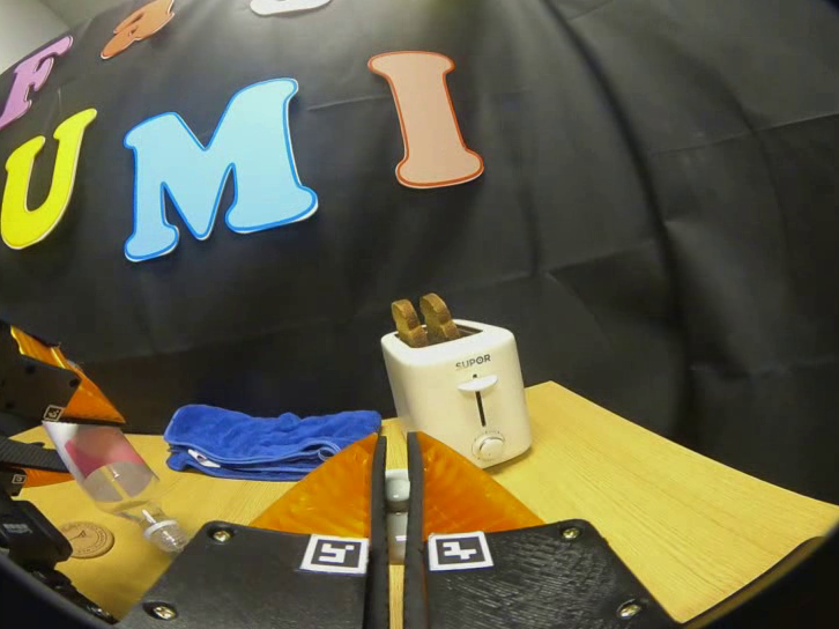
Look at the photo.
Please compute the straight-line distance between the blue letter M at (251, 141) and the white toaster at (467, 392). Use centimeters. approx 54.7 cm
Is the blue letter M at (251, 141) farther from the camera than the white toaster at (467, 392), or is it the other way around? The blue letter M is the farther one.
